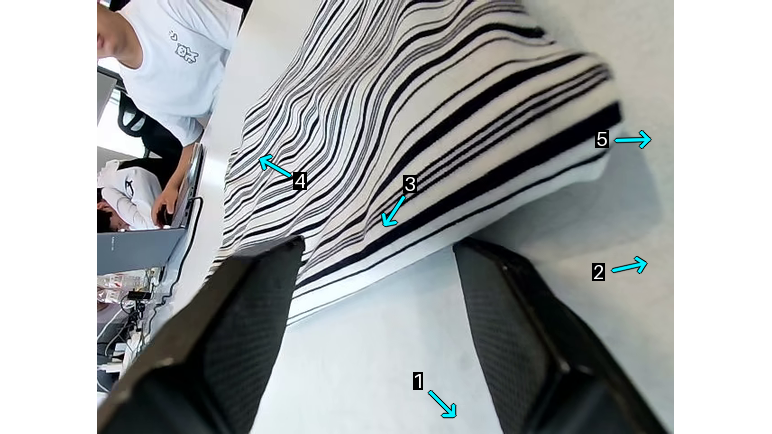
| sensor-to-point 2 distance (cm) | 7 |
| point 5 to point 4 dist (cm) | 27 |
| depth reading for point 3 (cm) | 10 |
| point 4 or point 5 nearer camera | point 5 |
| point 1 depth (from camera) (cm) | 9 |
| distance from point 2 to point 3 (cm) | 7 |
